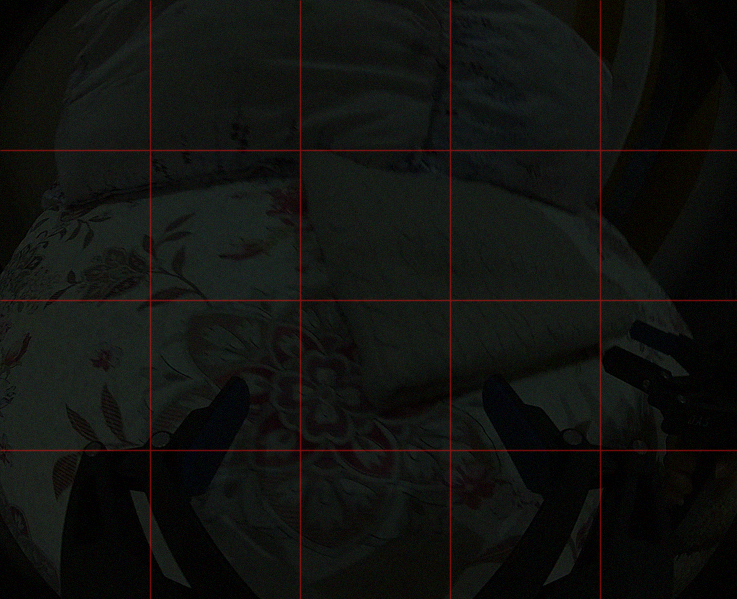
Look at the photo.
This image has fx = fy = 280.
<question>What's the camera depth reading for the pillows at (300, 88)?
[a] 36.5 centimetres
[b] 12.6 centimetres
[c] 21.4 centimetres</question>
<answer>c</answer>
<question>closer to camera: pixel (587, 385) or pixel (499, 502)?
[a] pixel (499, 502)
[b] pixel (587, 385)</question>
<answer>a</answer>
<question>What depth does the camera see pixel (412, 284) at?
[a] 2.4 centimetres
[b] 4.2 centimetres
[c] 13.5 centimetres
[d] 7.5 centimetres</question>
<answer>c</answer>
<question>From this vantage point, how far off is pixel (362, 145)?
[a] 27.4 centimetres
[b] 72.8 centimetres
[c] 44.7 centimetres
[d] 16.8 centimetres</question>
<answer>a</answer>
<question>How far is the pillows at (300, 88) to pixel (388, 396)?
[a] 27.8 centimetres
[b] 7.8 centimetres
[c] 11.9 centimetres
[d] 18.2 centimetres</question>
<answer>a</answer>
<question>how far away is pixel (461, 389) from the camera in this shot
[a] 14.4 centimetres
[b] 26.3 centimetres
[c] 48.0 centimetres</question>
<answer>a</answer>
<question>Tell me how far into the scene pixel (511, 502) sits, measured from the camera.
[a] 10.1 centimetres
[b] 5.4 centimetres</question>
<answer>a</answer>
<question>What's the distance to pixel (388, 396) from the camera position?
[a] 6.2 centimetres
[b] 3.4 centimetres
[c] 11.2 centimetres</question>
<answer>c</answer>
